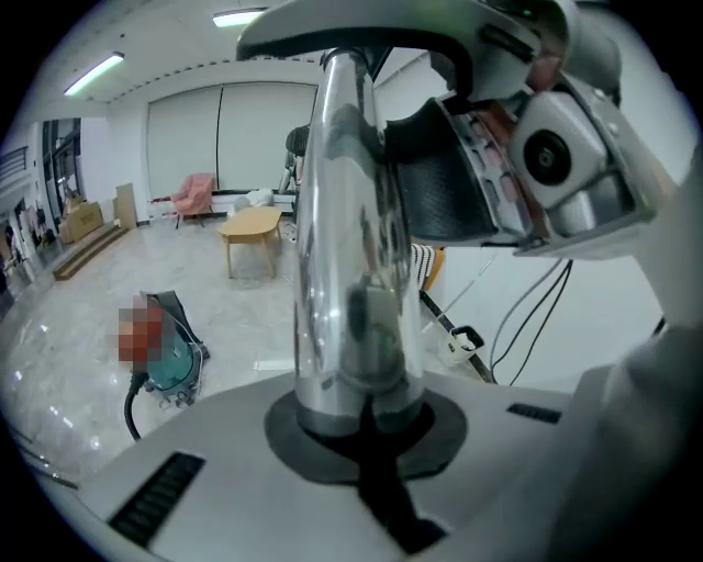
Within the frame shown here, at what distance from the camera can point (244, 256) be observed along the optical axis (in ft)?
5.428

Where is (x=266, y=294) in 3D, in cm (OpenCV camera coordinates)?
(-71.7, 12.5, 126.1)

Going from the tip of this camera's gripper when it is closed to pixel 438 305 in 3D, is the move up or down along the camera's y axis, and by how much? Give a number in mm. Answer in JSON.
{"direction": "down", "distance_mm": 180}

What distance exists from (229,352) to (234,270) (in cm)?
92.8

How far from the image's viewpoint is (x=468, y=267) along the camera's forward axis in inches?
42.13

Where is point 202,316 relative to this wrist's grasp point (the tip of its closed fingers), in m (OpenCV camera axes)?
(-1.105, 0.218, 0.831)

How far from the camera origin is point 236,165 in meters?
2.338

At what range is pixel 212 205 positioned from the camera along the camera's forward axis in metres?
2.435

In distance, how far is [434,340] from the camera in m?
1.146

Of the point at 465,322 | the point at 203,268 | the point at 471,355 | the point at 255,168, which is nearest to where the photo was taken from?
the point at 471,355

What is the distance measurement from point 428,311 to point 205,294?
195.3 cm

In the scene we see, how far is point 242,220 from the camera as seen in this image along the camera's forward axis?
1354 millimetres

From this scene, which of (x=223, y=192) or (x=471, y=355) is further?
(x=223, y=192)

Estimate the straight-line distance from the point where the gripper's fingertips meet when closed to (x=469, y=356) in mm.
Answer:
1206

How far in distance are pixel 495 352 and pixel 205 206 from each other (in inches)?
165.07

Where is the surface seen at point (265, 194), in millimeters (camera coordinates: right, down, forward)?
(-1454, -1390, 2356)

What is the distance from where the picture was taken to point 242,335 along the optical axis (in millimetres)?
920

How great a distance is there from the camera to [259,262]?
1607 mm

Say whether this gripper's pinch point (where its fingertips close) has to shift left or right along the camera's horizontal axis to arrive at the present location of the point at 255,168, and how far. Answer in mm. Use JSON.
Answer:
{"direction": "left", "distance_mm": 1850}

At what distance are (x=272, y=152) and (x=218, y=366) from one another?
338.1 centimetres

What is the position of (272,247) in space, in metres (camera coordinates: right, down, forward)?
(-0.998, -0.394, 1.903)

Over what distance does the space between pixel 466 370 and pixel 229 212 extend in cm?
360.0

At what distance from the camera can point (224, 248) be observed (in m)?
1.720

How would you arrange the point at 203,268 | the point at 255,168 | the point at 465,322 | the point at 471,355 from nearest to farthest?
1. the point at 471,355
2. the point at 465,322
3. the point at 203,268
4. the point at 255,168

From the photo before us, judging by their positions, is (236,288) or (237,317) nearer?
(237,317)

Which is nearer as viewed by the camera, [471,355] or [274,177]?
[471,355]

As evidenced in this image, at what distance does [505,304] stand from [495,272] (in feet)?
0.688
